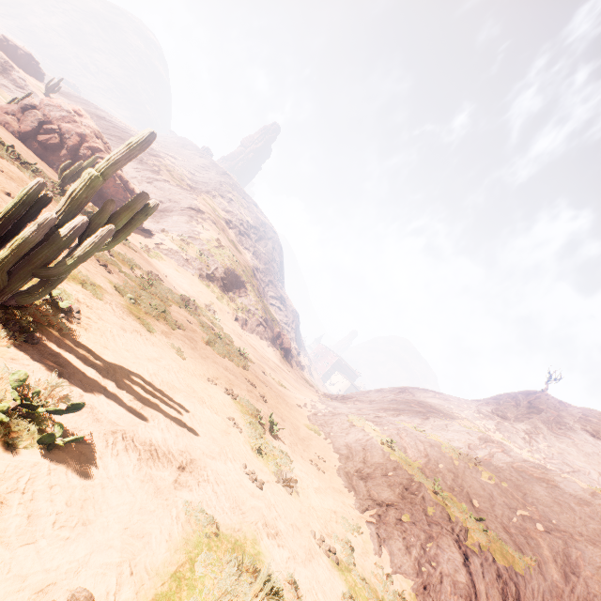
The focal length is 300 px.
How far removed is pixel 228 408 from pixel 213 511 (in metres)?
4.80

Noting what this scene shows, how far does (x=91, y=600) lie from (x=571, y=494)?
833 inches

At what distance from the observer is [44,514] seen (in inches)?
117

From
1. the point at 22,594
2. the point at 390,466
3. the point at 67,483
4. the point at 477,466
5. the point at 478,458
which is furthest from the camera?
the point at 478,458

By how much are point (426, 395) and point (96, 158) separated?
40504 mm

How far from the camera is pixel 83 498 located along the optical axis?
134 inches

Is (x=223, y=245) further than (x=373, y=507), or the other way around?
(x=223, y=245)

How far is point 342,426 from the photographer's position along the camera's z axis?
17797mm

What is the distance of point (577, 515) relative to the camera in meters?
13.9

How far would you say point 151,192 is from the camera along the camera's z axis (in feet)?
151

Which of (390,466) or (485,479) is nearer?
(390,466)

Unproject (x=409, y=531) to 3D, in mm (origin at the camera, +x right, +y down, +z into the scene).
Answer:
(3561, 7504, 9781)

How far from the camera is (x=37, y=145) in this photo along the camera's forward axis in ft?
71.2

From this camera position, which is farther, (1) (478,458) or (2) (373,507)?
(1) (478,458)

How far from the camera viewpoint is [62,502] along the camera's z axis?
3.18 metres

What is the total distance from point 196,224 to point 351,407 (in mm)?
31319

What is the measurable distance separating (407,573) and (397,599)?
3.24 feet

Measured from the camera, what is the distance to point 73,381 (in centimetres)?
491

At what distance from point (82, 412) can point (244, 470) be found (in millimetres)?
3907

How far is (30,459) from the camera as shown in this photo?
3.29 meters

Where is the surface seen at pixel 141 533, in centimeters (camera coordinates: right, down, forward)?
(-193, 283, 364)

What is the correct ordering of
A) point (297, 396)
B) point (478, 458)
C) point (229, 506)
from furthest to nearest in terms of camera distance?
point (297, 396), point (478, 458), point (229, 506)

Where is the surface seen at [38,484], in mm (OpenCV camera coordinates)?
(-2750, 1931, 3160)
